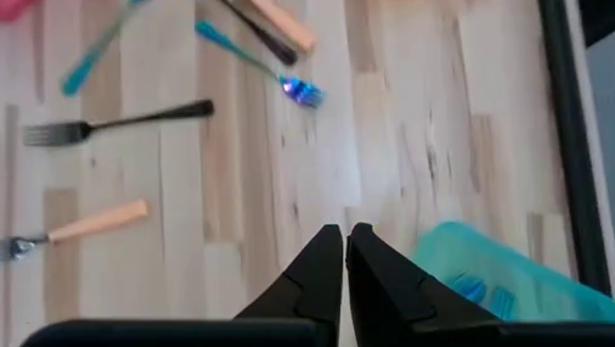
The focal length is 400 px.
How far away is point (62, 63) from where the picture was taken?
449 millimetres

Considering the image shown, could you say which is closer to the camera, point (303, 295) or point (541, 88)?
point (303, 295)

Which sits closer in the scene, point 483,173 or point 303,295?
point 303,295

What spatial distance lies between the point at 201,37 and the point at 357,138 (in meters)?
0.216

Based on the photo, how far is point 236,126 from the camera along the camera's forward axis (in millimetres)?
441

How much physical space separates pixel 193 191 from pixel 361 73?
0.231m

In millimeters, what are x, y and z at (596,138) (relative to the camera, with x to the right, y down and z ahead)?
(319, -39, 433)

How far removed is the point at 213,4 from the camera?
1.505 ft

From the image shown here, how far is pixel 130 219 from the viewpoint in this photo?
0.423 m

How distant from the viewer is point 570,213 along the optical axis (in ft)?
1.411

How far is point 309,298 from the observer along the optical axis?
0.214ft

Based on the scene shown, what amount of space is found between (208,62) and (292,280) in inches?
16.57

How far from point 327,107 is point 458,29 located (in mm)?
180

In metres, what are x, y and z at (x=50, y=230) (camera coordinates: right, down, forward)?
(-0.283, 0.063, 0.425)

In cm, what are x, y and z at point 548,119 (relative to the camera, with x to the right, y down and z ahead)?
(27.2, -6.0, 44.3)

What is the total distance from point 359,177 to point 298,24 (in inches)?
7.33

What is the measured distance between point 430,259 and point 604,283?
0.598ft

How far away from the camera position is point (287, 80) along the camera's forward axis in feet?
1.460

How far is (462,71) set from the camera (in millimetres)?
450

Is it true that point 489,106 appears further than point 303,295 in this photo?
Yes

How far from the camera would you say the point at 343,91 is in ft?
1.464
